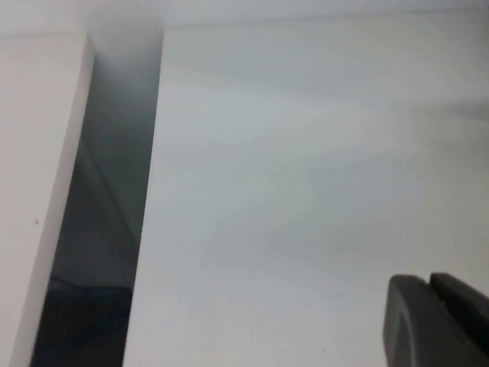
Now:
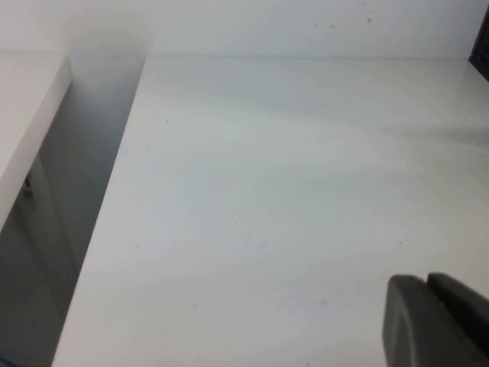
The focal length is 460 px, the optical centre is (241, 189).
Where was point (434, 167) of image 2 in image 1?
[440, 148]
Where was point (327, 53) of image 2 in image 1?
[342, 11]
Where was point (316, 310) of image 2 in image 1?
[328, 303]
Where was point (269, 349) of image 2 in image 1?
[290, 339]
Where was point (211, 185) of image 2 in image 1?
[235, 182]
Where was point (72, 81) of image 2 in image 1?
[96, 56]
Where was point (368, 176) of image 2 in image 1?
[378, 162]
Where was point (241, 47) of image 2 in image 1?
[255, 12]
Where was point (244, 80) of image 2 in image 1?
[261, 54]
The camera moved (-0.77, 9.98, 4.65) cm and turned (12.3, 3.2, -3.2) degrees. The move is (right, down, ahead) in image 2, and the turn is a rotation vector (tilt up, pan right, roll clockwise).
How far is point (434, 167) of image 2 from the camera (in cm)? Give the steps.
In image 1: (440, 148)
Lens distortion: small
Without the rotation = (440, 148) rotated by (-12.3, -3.2, 3.2) degrees = (410, 257)
Parallax in y = 257 - 167 = 90 px
Pixels from centre = 257 - 189 = 68 px
Depth = (focal length × move down - pixels from centre × move ahead) / parallax = (460 × 9.98 - 68 × 4.65) / 90 = (4590.8 - 316.2) / 90 = 4274.6 / 90 = 47.5 cm
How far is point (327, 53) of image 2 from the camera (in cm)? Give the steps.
In image 1: (342, 11)
Lens distortion: small
Without the rotation = (342, 11) rotated by (-12.3, -3.2, 3.2) degrees = (317, 123)
Parallax in y = 123 - 53 = 70 px
Pixels from centre = 123 - 189 = -66 px
Depth = (focal length × move down - pixels from centre × move ahead) / parallax = (460 × 9.98 - (-66) × 4.65) / 70 = (4590.8 - (-306.9)) / 70 = 4897.7 / 70 = 70.0 cm
